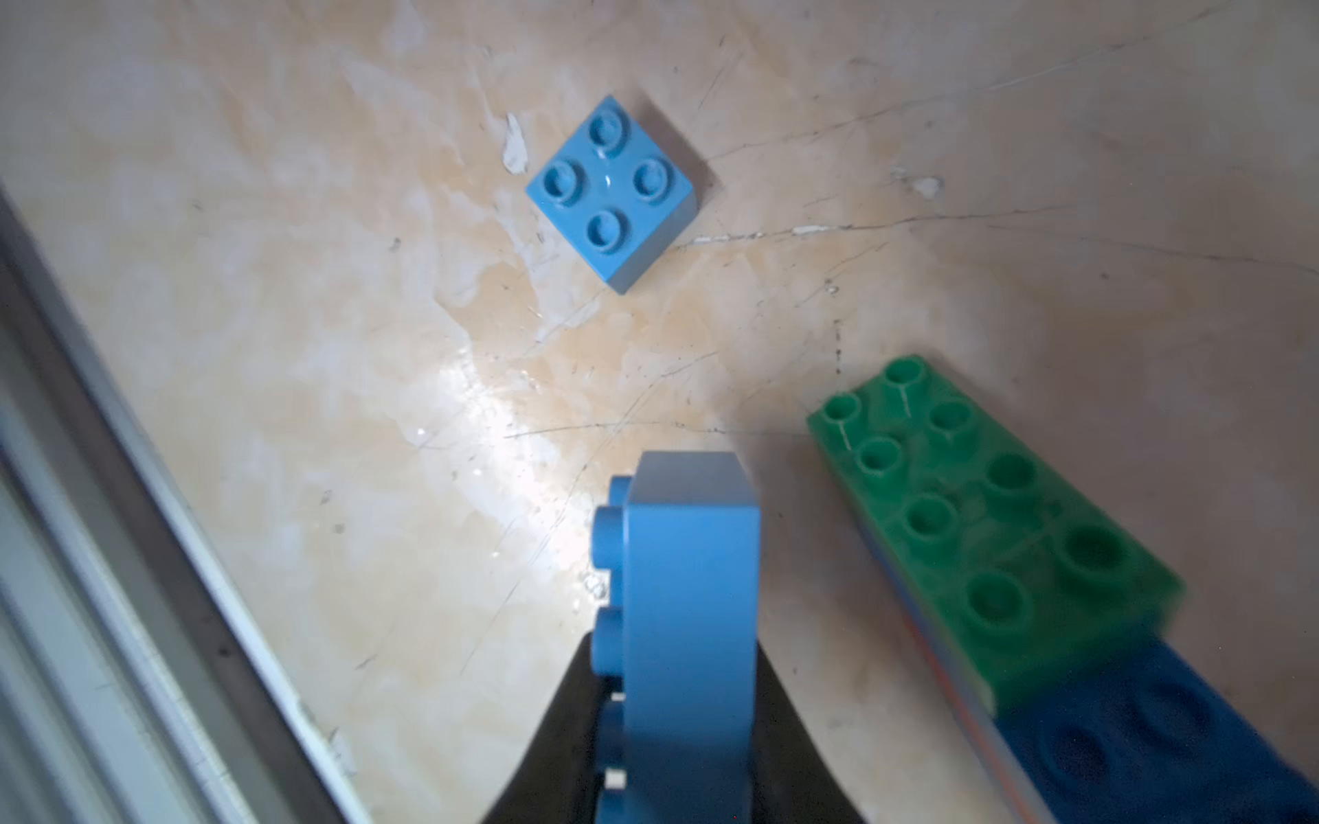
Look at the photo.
If a fog effect that thickens with distance were added to this image, which of the green brick at (x=1032, y=581) or the blue toy block at (x=611, y=193) would look more washed out? The blue toy block.
Suppose this photo were printed on window glass so it reads correctly from indoors. Seen from outdoors, is the blue toy block at (x=611, y=193) to the right or left of the green brick at (x=1032, y=581)? Right.
If an ultrasonic sensor beside the lens pinged both, which echo would return last: the green brick at (x=1032, y=581) or the blue toy block at (x=611, y=193)? The blue toy block.
With image rows numbered from the top starting at zero, is the row number of the blue toy block at (x=611, y=193) larger than that of the green brick at (x=1032, y=581)? No.
After the wrist spins the camera half a turn around its viewing axis, where would the green brick at (x=1032, y=581) be relative to the blue toy block at (x=611, y=193): left or right? Left.
